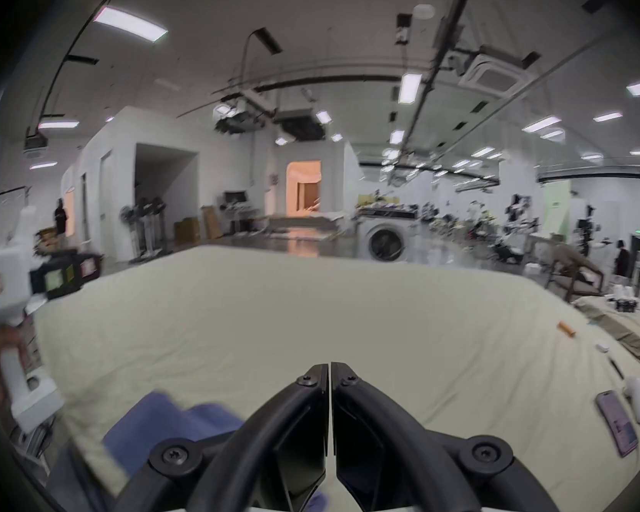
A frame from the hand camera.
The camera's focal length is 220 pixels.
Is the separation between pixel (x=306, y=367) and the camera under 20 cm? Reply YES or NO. NO
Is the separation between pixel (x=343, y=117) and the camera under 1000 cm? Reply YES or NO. YES
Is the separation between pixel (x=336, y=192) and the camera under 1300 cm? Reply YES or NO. YES
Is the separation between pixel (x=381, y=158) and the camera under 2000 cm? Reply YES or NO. YES
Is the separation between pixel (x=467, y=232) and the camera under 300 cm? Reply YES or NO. NO
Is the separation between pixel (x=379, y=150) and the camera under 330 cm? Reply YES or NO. NO
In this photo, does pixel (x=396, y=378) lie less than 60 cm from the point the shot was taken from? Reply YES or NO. YES
